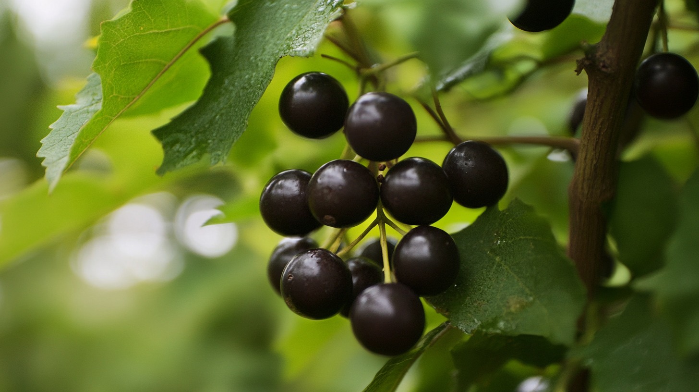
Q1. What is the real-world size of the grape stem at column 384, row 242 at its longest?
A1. 1.9 centimetres.

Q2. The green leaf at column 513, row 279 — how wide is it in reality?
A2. 3.5 centimetres.

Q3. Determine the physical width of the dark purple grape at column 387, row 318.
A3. 1.6 centimetres.

